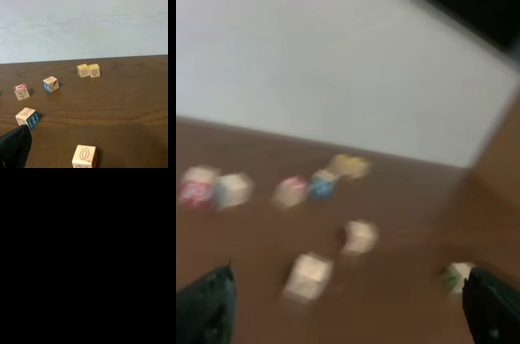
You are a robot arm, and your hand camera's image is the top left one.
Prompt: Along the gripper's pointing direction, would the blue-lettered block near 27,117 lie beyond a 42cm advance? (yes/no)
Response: no

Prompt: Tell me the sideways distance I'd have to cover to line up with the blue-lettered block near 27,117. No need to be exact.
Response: That's 0.16m to the left.

